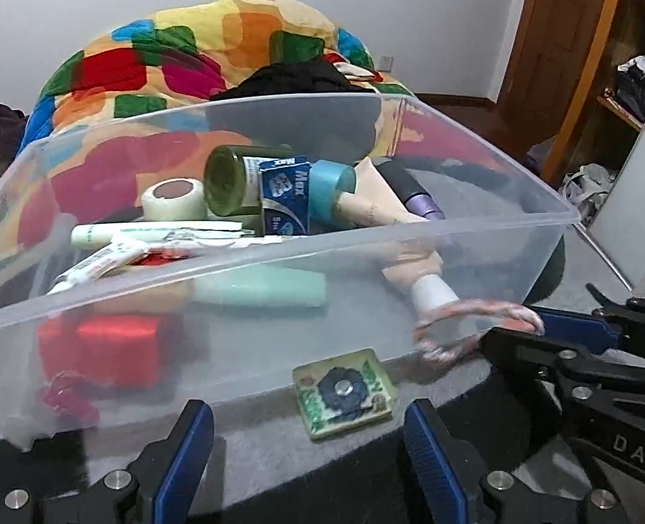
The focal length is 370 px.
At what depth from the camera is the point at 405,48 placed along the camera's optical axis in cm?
179.3

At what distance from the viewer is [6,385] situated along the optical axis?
0.084 m

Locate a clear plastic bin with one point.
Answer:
(250, 357)

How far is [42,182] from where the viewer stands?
17.6cm

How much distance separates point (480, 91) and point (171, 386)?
263.9 centimetres

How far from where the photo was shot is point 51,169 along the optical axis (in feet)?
0.602

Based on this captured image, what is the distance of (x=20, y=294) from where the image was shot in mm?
136

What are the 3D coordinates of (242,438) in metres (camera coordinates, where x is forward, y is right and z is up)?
(0.125, -0.030, -0.065)

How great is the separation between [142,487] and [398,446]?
9.6 cm

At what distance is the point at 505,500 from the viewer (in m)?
0.060

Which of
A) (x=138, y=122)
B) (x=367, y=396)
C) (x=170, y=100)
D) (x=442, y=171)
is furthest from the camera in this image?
(x=170, y=100)

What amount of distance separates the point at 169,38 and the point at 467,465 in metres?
0.870

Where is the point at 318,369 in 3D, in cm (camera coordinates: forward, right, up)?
(13.5, -0.1, -4.0)

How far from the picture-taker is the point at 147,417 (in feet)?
0.408

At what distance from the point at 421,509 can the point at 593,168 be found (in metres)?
1.668

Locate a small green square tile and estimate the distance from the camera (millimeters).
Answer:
(344, 394), 130 millimeters

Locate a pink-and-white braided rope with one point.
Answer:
[474, 318]

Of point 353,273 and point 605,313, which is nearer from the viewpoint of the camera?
point 353,273

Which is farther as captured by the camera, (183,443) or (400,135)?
(400,135)

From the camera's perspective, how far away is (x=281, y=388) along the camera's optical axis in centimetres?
14.3
